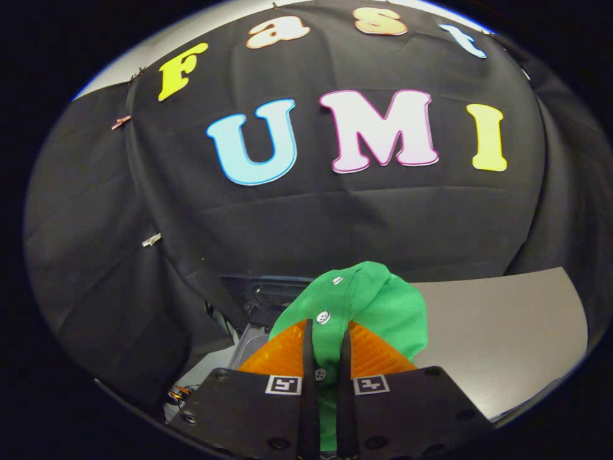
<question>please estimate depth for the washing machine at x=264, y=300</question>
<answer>0.449 m</answer>
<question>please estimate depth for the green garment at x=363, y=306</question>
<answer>0.133 m</answer>
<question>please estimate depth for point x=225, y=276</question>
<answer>0.441 m</answer>
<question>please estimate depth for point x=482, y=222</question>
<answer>0.600 m</answer>
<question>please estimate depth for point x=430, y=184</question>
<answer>0.593 m</answer>
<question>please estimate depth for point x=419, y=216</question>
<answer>0.651 m</answer>
